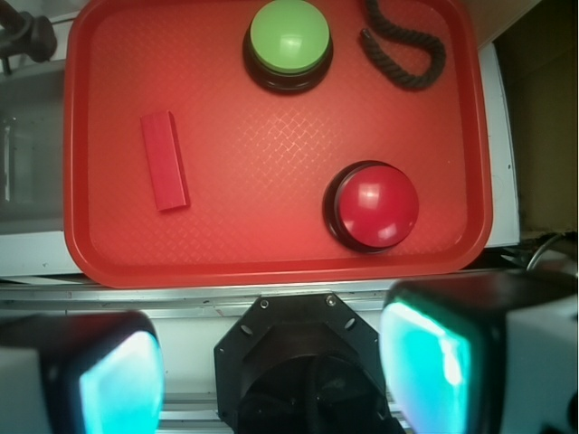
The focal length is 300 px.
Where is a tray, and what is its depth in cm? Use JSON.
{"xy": [271, 268], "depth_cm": 28.1}
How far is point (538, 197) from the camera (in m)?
0.282
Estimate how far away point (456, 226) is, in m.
0.291
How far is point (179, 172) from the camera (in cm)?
27.9
